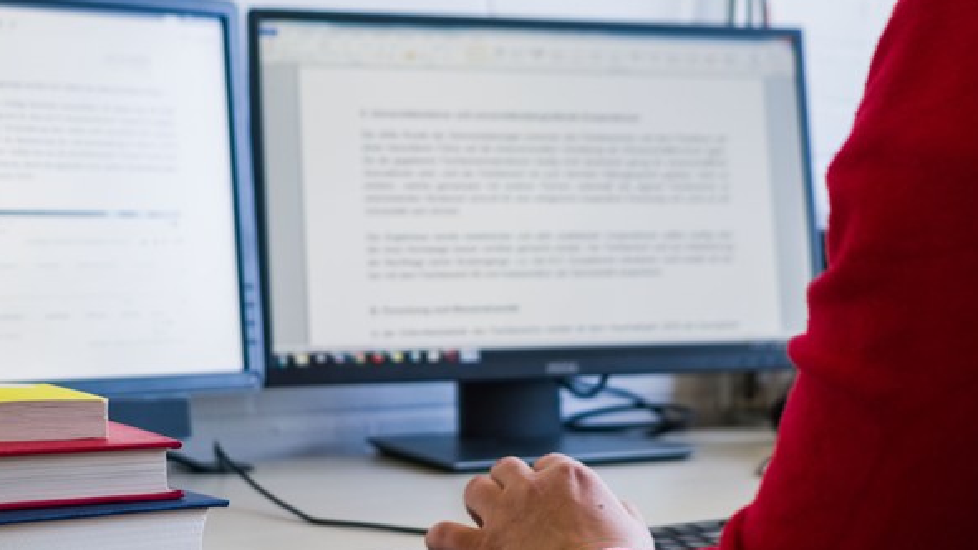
Input: What distance separates the spot at (973, 272) from the second computer monitor at pixel (529, 211)?
Output: Approx. 99 centimetres.
Input: Identify the one closer to the camera: the second computer monitor at pixel (529, 211) or the spot at (973, 272).
Output: The spot at (973, 272).
Input: What's the z-distance of the spot at (232, 289) from the camera?
Output: Approx. 183 centimetres.
Input: I'd like the distance from the camera to the spot at (662, 325).
Output: Approx. 199 centimetres.
Input: In the actual world, the spot at (662, 325) is how far from the spot at (232, 289)?
Output: Approx. 39 centimetres.
Input: I want to know how far the spot at (140, 106) is from the camera.
Output: Approx. 181 centimetres.
